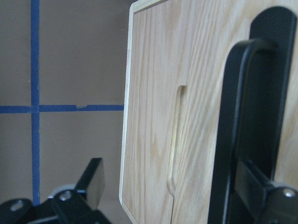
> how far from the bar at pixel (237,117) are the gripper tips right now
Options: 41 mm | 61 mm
61 mm
